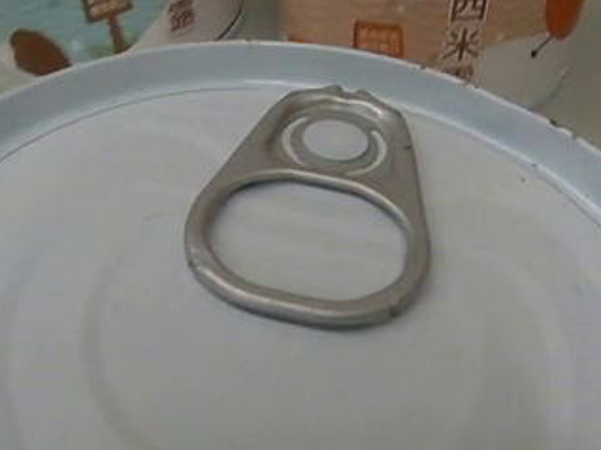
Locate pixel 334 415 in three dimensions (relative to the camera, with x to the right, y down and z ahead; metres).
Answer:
(0.004, 0.021, 0.083)

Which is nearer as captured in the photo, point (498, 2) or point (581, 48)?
point (498, 2)

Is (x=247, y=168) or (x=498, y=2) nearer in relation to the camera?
(x=247, y=168)

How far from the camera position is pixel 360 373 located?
87mm

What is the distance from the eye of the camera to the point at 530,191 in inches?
4.42

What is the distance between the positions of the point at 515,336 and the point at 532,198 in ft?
0.086

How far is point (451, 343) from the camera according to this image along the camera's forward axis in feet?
0.302

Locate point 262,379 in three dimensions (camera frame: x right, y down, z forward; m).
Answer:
(-0.004, 0.018, 0.085)

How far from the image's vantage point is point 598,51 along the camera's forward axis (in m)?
0.197

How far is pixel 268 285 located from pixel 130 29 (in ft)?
0.354

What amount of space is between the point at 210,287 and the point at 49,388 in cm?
2.4

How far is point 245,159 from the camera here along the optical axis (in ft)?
0.363

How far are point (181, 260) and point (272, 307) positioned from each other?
1.5cm

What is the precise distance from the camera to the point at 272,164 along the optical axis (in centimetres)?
11.0

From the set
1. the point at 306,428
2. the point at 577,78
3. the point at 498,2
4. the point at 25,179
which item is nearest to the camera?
the point at 306,428

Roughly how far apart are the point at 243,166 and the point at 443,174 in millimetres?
31

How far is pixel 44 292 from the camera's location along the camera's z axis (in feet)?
0.297

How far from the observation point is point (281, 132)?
0.117m

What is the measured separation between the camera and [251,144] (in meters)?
0.113

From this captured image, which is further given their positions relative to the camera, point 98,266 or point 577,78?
point 577,78

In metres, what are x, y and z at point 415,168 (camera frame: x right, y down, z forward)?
(0.017, -0.008, 0.112)

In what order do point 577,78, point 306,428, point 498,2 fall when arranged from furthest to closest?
point 577,78, point 498,2, point 306,428
